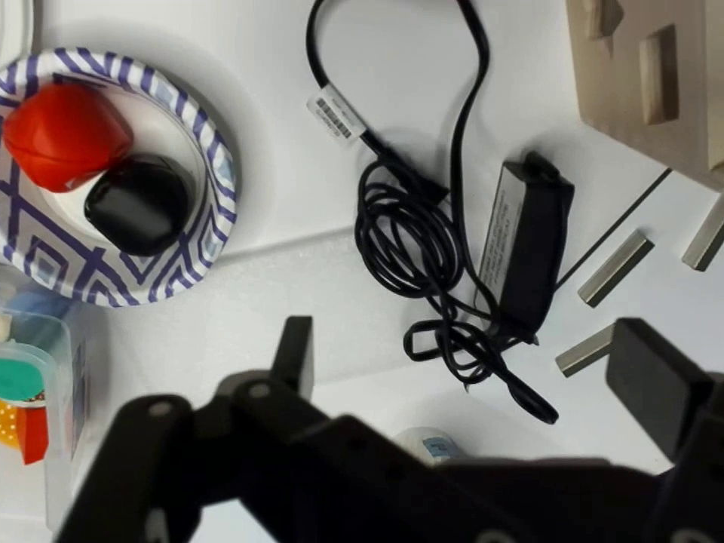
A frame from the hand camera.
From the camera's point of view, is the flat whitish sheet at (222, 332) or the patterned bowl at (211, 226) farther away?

The flat whitish sheet is the farther one.

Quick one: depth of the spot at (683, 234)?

388 mm, roughly.

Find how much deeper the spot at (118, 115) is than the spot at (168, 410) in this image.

About 204 mm.

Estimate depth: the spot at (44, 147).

275 mm from the camera.

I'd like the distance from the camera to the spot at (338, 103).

Estimated at 328 mm.

